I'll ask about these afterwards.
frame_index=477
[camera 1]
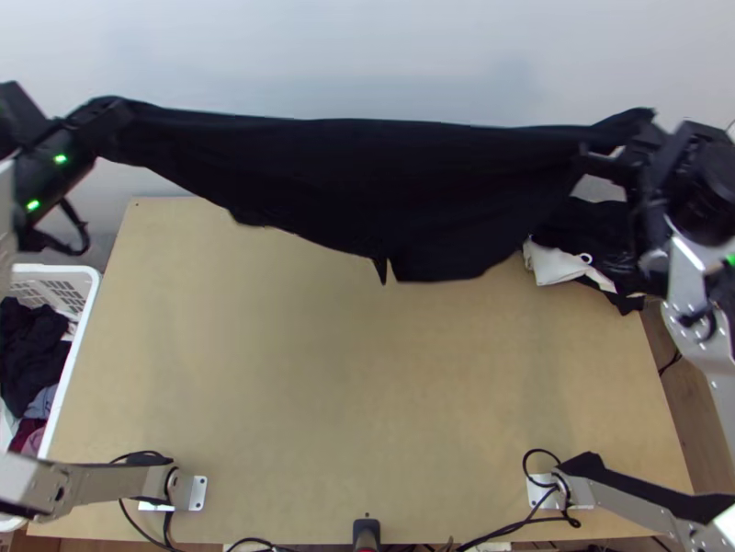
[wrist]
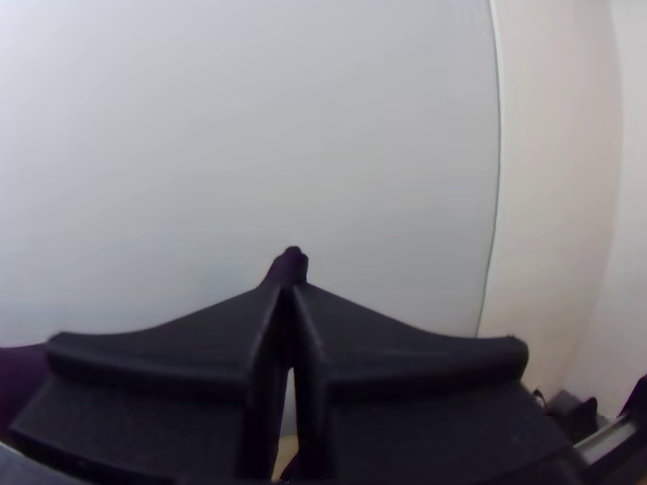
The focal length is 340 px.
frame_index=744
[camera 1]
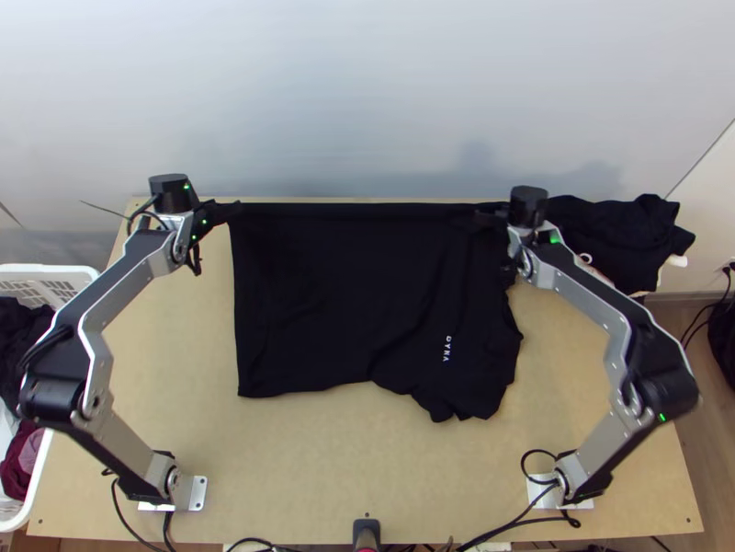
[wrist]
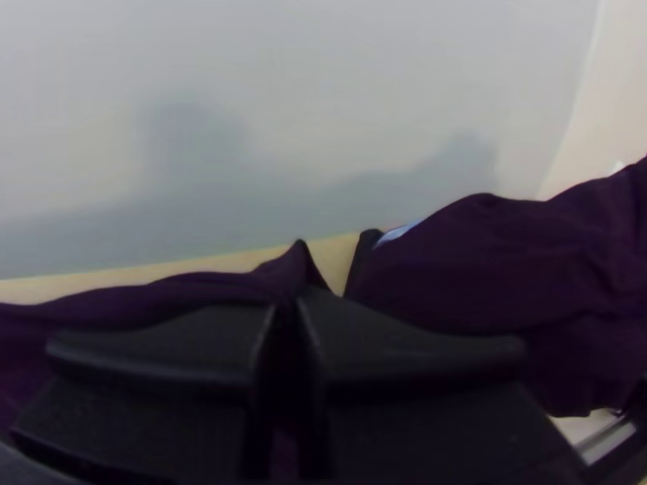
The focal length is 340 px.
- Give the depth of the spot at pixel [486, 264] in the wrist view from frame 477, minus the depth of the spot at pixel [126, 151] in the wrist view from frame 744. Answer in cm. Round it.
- 48 centimetres
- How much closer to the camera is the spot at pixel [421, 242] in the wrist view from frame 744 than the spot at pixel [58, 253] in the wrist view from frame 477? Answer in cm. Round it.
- 23 centimetres
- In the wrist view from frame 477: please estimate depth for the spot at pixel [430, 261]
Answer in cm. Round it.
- 65 centimetres
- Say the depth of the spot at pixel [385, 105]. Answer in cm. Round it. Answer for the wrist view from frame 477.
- 52 centimetres
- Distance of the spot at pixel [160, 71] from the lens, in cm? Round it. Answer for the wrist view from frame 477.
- 38 centimetres
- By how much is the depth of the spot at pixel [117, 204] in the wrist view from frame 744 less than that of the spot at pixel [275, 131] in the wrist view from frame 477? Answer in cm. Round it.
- 19 centimetres
